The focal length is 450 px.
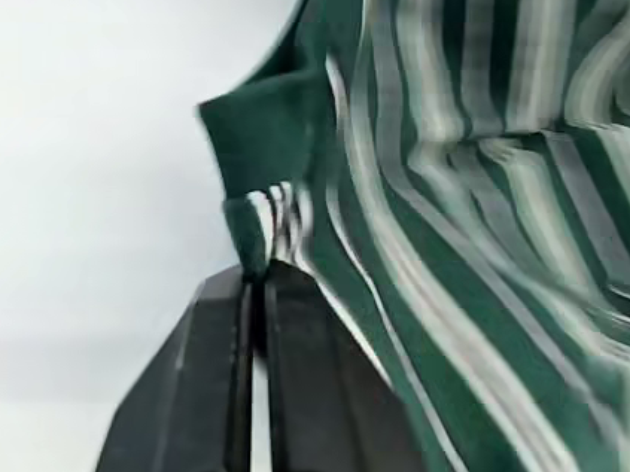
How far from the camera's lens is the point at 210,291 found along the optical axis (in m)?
0.077

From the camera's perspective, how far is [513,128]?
183 millimetres

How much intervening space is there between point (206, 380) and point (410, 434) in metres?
0.028

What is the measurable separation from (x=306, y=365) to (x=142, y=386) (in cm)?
2.3

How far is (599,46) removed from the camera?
0.189 m

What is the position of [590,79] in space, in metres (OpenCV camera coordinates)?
(0.110, -0.063, 0.190)

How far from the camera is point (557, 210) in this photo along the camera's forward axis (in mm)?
183

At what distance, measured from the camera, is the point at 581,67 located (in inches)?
7.39

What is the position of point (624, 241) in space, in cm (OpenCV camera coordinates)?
(12.4, 0.2, 19.4)

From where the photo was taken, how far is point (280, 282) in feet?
0.262

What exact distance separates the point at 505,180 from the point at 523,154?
15 mm

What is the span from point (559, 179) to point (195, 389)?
0.173 metres

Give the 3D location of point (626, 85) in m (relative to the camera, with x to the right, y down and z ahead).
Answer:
(0.128, -0.062, 0.196)

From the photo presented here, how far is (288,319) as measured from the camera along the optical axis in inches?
2.79

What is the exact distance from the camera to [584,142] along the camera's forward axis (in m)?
0.192

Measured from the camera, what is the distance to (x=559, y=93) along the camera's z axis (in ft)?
0.612
